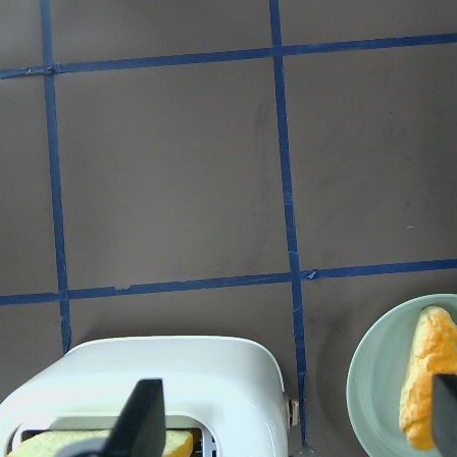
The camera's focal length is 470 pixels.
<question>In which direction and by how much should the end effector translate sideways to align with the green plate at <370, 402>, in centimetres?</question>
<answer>Right by 10.2cm</answer>
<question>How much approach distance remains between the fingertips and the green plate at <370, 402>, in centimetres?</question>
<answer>32.0cm</answer>
